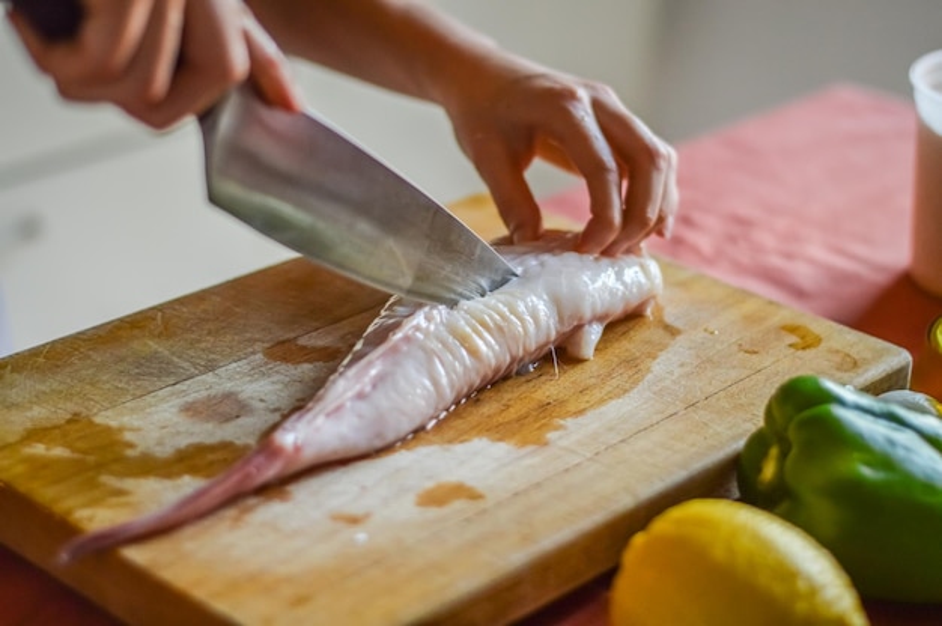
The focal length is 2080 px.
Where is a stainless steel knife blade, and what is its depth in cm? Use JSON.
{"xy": [339, 203], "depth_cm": 95.8}
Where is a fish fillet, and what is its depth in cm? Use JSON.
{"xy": [426, 369], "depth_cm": 96.1}
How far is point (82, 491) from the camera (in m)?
0.898
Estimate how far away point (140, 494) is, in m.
0.894
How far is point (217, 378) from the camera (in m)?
0.996
